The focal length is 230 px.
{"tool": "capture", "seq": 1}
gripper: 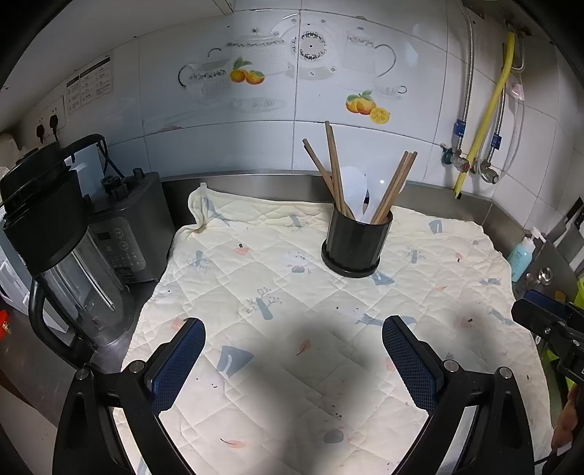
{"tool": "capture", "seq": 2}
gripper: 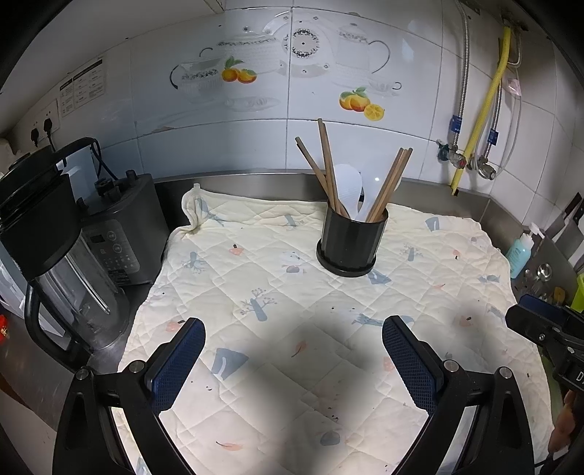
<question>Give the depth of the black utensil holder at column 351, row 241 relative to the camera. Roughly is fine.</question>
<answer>338 mm</answer>
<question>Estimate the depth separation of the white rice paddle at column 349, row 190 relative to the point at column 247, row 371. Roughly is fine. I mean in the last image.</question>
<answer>128 mm</answer>
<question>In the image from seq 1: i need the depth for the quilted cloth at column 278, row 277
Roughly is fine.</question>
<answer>376 mm</answer>
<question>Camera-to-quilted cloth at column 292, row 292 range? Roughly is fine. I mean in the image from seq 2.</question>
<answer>350 mm</answer>
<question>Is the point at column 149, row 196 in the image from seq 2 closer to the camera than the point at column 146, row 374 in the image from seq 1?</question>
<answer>no</answer>
